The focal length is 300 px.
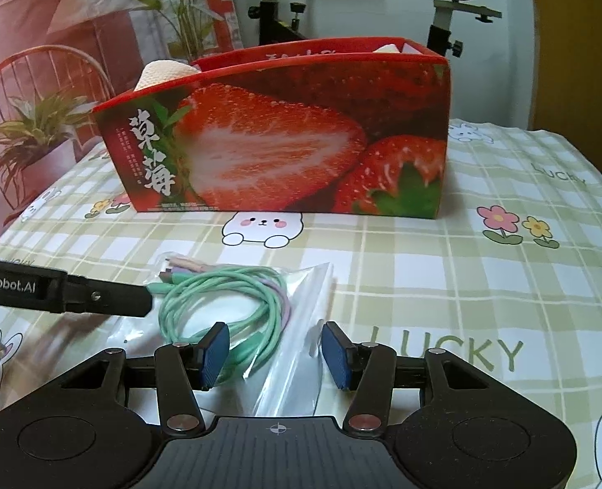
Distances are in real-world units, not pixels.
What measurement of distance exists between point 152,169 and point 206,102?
0.095 m

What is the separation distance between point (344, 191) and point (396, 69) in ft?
0.338

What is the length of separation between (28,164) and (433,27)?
108.3 centimetres

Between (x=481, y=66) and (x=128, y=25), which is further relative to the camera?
(x=481, y=66)

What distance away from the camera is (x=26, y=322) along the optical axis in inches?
7.77

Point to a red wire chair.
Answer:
(7, 93)

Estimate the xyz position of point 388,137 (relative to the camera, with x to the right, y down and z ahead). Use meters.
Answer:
(0.062, -0.074, 0.200)

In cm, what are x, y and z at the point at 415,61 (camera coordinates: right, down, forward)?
(7.3, -11.4, 16.0)

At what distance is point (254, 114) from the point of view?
8.21 inches

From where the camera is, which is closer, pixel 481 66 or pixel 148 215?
pixel 148 215

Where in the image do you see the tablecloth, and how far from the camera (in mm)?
(496, 301), 166 mm

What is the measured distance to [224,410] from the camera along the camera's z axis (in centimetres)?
13.7

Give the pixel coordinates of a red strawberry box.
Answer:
(289, 135)

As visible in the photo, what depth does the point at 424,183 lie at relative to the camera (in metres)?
0.217

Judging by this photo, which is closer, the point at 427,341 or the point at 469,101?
the point at 427,341

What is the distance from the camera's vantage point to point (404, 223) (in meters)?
0.236

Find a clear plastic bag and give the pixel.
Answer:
(289, 342)

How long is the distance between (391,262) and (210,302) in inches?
4.84

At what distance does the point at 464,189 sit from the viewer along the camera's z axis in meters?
0.264

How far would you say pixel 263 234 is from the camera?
249 mm

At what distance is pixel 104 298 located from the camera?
13.7 centimetres
